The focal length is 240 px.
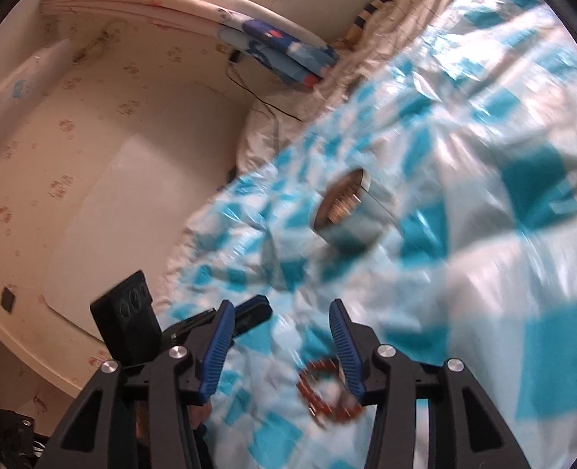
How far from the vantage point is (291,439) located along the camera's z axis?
0.164 meters

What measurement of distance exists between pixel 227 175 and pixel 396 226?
963mm

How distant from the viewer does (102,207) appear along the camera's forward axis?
2.457 feet

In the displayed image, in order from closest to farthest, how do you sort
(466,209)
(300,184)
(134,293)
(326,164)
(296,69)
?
1. (466,209)
2. (134,293)
3. (326,164)
4. (300,184)
5. (296,69)

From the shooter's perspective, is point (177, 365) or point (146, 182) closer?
point (177, 365)

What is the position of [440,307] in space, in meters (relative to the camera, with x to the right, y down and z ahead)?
(0.099, 0.045, 0.127)

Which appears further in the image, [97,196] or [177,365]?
[97,196]

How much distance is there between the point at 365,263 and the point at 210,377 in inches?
7.51

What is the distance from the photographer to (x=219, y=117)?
1.133 meters

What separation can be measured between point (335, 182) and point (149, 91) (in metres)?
1.277

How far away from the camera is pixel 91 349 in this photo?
1.892ft

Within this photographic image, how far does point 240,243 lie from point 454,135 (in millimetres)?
506

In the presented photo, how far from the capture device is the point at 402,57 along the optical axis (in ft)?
1.265

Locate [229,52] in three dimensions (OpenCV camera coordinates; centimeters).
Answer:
(-28.6, -92.7, 92.8)

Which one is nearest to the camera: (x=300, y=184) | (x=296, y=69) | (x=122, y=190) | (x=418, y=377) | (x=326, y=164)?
(x=418, y=377)

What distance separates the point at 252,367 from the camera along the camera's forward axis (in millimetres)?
271

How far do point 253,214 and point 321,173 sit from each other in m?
0.222

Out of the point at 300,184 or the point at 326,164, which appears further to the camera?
the point at 300,184

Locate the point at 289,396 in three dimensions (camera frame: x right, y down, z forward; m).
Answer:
(0.002, 0.168, 0.208)

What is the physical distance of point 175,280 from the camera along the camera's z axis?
0.610m

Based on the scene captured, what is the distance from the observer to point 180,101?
3.457ft

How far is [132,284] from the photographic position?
0.193 metres

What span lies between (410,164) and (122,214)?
38.12 inches
